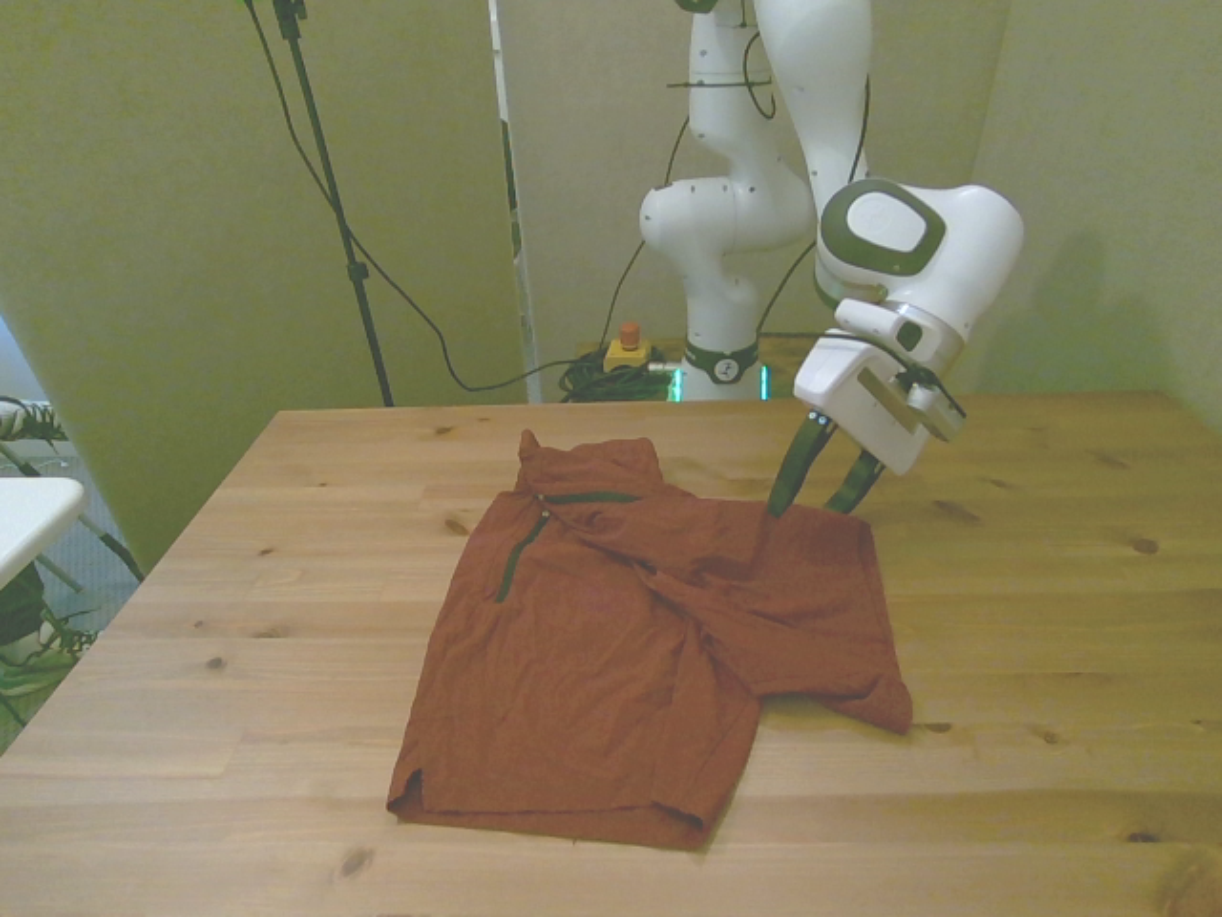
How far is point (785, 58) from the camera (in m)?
0.729
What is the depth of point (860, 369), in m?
0.640
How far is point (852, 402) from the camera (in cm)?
65.2
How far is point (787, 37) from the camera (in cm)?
71.5
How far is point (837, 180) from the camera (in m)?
0.795
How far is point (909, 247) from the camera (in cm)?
65.3
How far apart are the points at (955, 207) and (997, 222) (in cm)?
3.8
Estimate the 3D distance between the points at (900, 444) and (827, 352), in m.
0.152
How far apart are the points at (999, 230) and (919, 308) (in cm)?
9.3
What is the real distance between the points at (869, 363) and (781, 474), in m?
0.124
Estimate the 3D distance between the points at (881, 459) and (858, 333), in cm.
15.6
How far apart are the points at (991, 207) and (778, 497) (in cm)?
31.7
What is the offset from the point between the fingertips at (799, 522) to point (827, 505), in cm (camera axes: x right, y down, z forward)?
3.6, -1.5, 3.0
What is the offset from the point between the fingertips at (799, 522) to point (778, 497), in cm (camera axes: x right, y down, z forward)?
-2.8, -2.6, -3.3
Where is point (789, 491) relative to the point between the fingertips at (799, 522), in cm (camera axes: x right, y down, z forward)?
-1.9, -3.1, -4.1
